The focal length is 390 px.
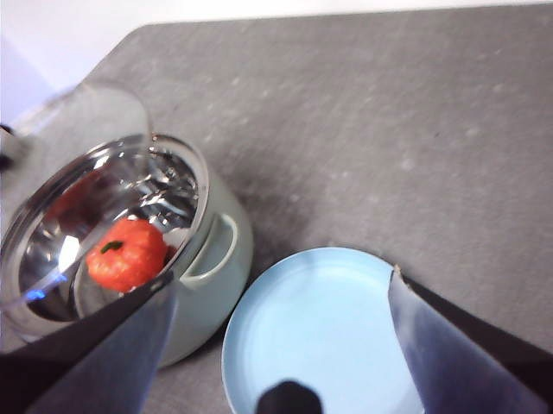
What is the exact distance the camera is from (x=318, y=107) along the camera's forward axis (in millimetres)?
592

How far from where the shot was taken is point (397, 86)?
56.4 cm

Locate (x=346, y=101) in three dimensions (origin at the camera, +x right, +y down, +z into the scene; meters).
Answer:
(0.093, -0.156, 0.581)

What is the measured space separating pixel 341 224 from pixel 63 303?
0.324 m

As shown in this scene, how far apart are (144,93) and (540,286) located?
28.68 inches

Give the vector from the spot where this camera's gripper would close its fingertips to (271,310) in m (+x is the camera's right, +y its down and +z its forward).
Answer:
(-0.013, 0.086, 0.285)

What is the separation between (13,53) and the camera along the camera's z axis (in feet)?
4.204

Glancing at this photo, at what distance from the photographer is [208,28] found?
34.04 inches

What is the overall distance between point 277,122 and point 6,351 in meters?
0.481

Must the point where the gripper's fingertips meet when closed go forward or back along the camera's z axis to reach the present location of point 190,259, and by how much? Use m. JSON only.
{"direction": "forward", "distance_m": 0.202}

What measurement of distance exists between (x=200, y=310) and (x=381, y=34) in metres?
0.534

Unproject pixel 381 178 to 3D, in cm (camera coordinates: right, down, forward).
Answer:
(12.0, -3.4, 47.9)

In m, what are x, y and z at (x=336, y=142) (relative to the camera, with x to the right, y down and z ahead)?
(0.073, -0.087, 0.537)

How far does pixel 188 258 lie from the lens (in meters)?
0.335

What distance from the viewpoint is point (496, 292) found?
36.2cm

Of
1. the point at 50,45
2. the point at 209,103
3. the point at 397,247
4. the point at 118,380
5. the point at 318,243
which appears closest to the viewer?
the point at 118,380

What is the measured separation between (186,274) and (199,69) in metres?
0.555

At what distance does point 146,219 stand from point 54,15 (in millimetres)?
911

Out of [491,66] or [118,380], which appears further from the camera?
[491,66]

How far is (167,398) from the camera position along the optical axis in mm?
402

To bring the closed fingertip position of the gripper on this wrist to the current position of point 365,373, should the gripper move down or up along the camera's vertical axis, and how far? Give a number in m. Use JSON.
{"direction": "down", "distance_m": 0.127}

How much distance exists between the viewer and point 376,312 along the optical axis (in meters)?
0.383

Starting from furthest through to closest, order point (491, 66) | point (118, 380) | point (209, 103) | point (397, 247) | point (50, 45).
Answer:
point (50, 45)
point (209, 103)
point (491, 66)
point (397, 247)
point (118, 380)

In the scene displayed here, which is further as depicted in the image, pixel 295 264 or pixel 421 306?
pixel 295 264

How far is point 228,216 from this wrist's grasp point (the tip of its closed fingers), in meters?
0.230

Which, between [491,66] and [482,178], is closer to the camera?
[482,178]

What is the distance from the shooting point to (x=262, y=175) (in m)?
0.546
